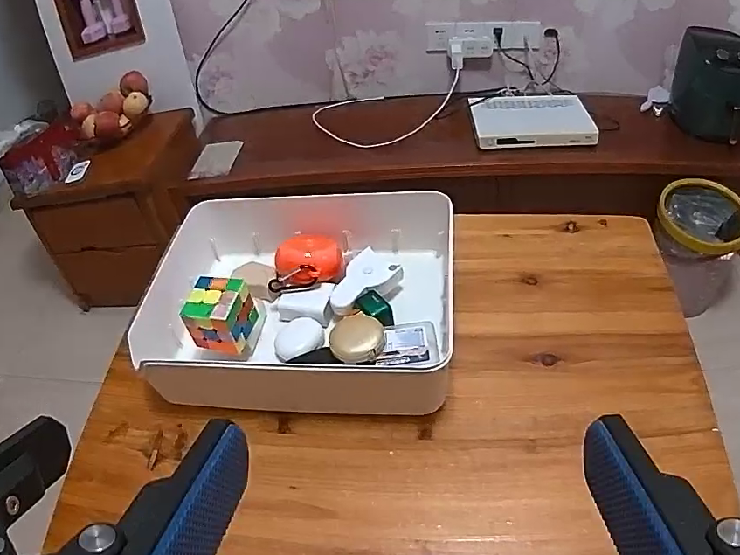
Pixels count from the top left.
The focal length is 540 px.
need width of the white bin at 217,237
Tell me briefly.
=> Roughly 33.1cm.
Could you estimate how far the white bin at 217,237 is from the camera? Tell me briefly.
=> Depth: 64.0cm.
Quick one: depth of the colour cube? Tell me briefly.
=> The camera is 48.5cm from the colour cube.
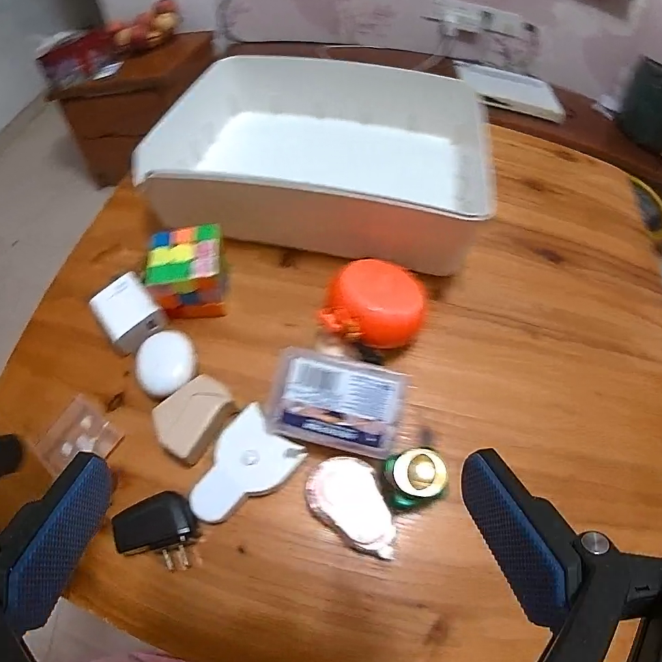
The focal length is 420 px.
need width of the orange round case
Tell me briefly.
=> Roughly 7.2cm.
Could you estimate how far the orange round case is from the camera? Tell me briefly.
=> Depth: 28.6cm.
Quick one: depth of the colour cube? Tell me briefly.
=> The camera is 31.0cm from the colour cube.
